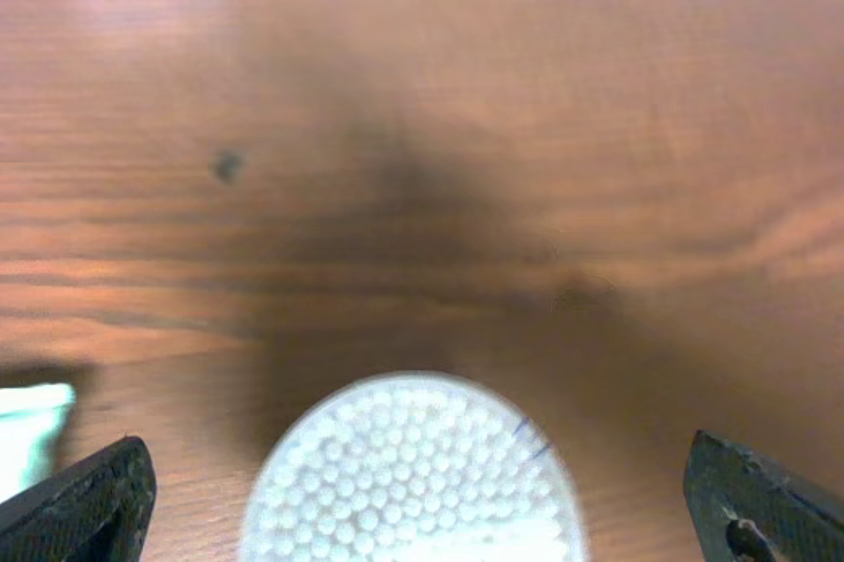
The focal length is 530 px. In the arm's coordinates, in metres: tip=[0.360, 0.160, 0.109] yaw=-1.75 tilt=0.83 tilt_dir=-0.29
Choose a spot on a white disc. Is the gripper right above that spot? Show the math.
White disc: at (414, 481)
Where the gripper would land: (393, 490)
Error right in the picture ≈ 0.005 m
Error up in the picture ≈ 0.002 m
Picture right, in the arm's axes = (cos(yaw), sin(yaw)) = (cos(-1.75), sin(-1.75)) = (-0.178, -0.984)
Picture up, in the arm's axes = (-sin(yaw), cos(yaw)) = (0.984, -0.178)
Move = error right × picture right + error up × picture up = 0.005 × (-0.178, -0.984) + 0.002 × (0.984, -0.178) = (0.001, -0.005) m
Goal = tip + move = (0.360, 0.160) + (0.001, -0.005) = (0.361, 0.155) m
Length of the move = √(0.001² + (-0.005)²) = 0.005 m
Lined up (within 0.02 m)? 0.005 < 0.02, so yes
